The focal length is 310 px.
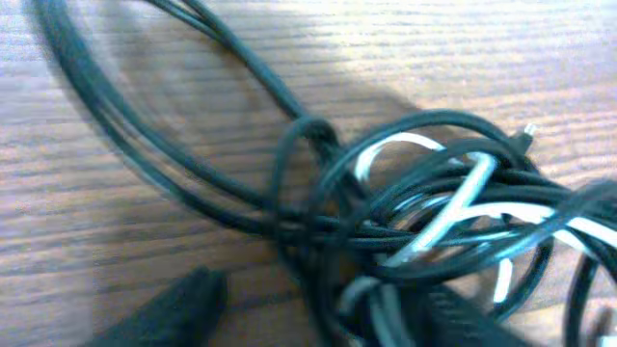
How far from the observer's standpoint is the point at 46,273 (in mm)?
92

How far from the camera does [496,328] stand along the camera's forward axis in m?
0.06

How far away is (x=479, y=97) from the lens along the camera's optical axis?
15.5 centimetres

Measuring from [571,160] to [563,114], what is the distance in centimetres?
2.7

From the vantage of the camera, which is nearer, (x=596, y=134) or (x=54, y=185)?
(x=54, y=185)

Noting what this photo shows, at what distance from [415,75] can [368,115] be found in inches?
1.39

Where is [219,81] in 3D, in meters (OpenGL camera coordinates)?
(-0.036, 0.037, -0.124)

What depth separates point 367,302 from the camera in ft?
0.32

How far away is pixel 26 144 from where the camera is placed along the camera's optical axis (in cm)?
10.1

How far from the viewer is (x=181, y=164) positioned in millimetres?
110

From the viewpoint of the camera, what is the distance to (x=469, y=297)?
120mm

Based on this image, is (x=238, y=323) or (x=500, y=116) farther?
(x=500, y=116)

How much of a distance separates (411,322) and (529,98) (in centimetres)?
14.1

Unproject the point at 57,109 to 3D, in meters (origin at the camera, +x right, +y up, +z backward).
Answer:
(-0.087, 0.022, -0.107)

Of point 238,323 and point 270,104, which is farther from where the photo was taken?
point 270,104

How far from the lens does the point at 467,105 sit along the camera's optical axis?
151mm

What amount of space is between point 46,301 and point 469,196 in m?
0.13
